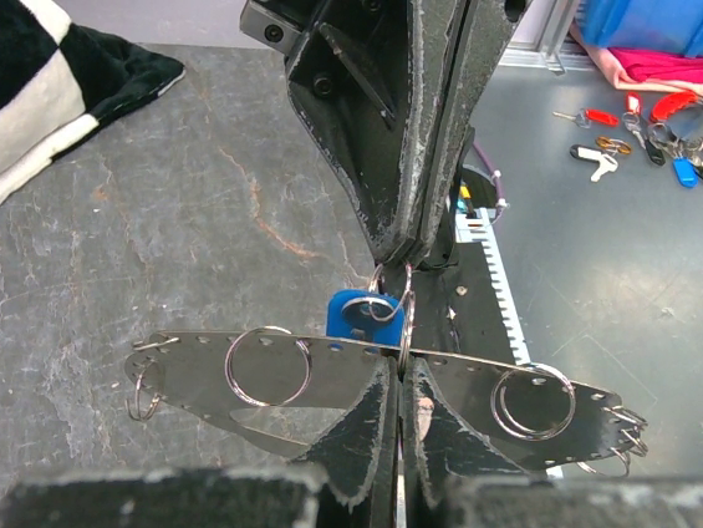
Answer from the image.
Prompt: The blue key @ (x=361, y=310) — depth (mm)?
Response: 167 millimetres

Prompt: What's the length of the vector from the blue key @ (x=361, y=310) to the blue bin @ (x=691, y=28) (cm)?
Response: 82.6 centimetres

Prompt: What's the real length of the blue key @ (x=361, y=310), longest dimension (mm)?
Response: 24 millimetres

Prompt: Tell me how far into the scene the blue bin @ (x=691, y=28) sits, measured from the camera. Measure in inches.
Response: 30.0 inches

